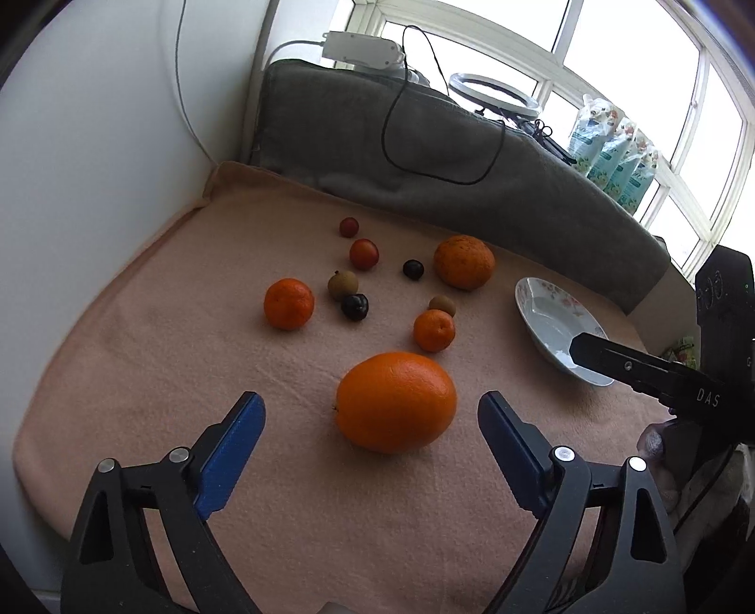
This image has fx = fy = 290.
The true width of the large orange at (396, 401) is 7.2 cm.
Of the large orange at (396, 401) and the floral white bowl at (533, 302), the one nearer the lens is the large orange.
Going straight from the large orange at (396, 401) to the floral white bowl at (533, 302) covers 28.6 cm.
